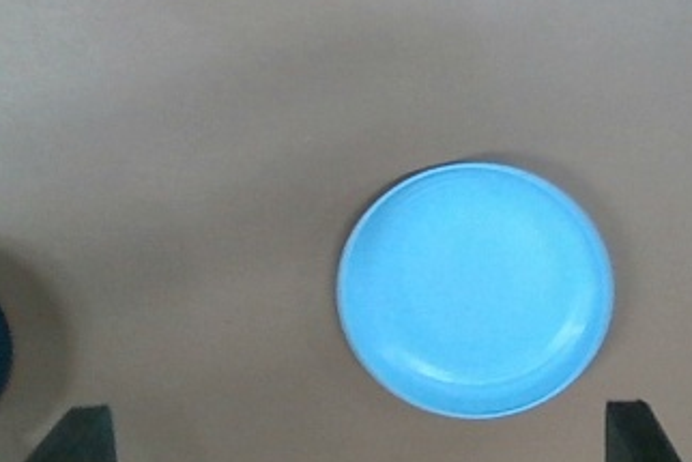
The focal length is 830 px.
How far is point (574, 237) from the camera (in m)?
0.61
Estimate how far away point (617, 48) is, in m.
0.60
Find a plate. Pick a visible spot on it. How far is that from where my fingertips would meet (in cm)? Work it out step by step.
Where the fingertips would meet: pixel (361, 415), depth ≈ 16.4 cm
Plate: pixel (476, 271), depth ≈ 63.1 cm
Forward = object depth - fingertip depth = 63.1 - 16.4 = 46.7 cm
Right of the fingertips ≈ 5.6 cm
Down from the fingertips ≈ 6.1 cm
Distance = sqrt(forward^2 + right^2 + down^2) = sqrt(46.7^2 + 5.6^2 + 6.1^2) = 47.4 cm
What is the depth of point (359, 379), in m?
0.66
